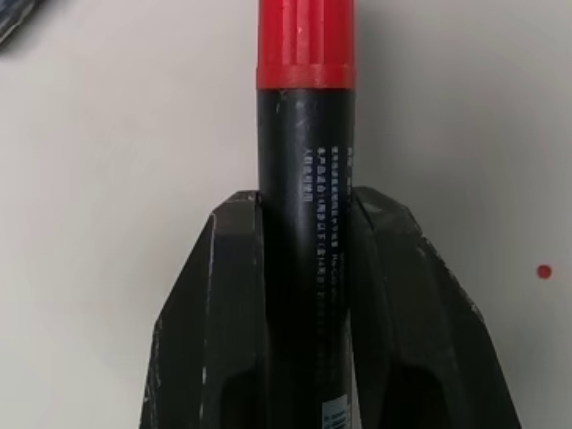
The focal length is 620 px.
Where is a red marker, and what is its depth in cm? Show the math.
Pixel: (305, 66)
Edges: (260, 185), (349, 185)
Apparent span = 349 - 260 = 89 px
Physical span ≈ 1.6 cm
Distance = focal length * physical span / apparent span = 620 * 1.6 / 89 = 11.1 cm
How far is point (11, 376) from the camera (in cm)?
15.6
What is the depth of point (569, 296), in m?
0.165
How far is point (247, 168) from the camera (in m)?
0.162
